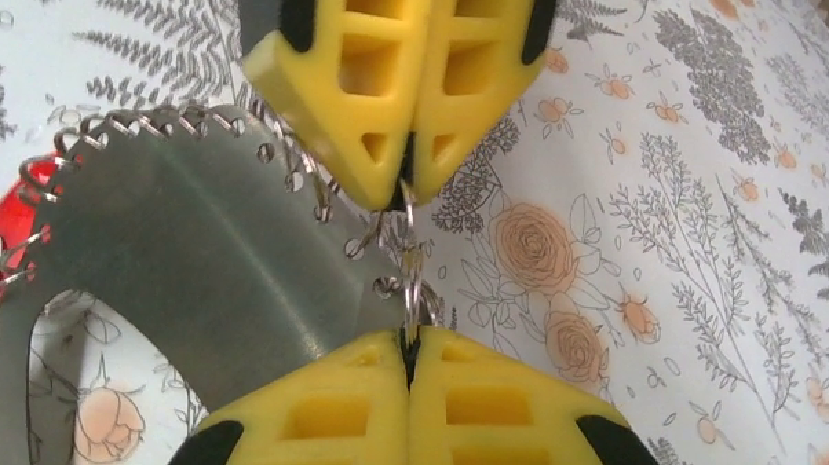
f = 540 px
Question: If I pad the canvas so the red key @ (15, 218) ends up centred, which side needs the extra padding, left or right?
Answer: left

Question: With the gripper at the image centre, which of its sides is less likely to bump the red key @ (15, 218), right or left?
Answer: right

